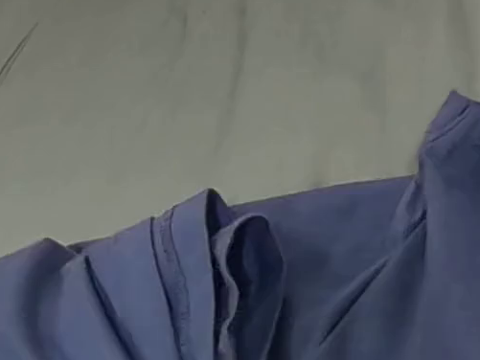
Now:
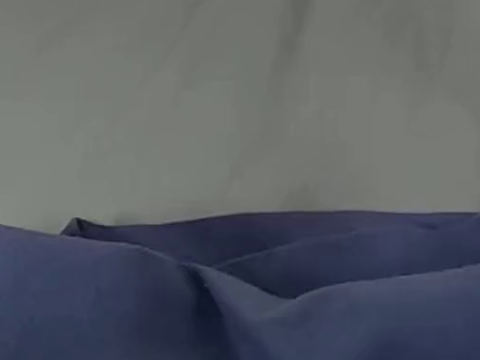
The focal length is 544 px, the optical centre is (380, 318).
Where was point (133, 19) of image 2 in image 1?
[134, 79]
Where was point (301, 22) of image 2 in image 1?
[242, 54]
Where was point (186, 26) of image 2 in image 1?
[170, 75]
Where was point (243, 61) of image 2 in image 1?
[208, 88]
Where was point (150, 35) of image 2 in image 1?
[147, 87]
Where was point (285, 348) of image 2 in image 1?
[223, 220]
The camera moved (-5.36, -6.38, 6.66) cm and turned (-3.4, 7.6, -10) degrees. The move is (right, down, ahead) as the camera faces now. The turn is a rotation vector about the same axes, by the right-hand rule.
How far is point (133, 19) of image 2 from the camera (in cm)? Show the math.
Match in image 1: (134, 79)
Lens distortion: too large to triangulate
Depth ~ 20.7 cm
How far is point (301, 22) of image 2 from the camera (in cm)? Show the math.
Match in image 1: (242, 54)
Lens distortion: too large to triangulate
Depth ~ 18.9 cm
